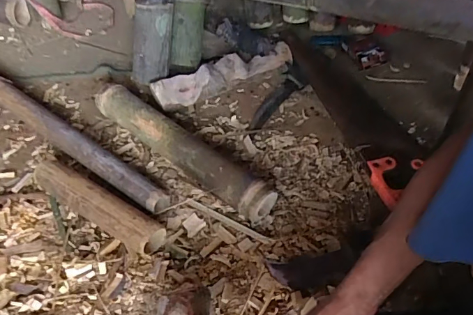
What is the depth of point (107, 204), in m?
0.67
